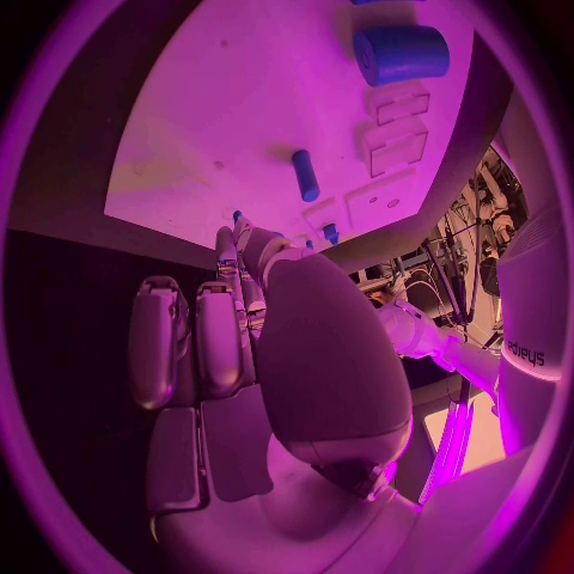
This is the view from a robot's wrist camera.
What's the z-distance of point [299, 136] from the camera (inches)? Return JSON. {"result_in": 4.8}
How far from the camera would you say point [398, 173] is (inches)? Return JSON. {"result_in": 6.6}
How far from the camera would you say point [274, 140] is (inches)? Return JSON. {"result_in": 4.8}
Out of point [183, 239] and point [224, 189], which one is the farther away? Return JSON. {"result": "point [183, 239]"}
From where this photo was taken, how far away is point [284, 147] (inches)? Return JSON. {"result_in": 5.1}
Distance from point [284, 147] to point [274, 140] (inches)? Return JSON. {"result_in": 0.5}
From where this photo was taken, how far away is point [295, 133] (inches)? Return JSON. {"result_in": 4.6}
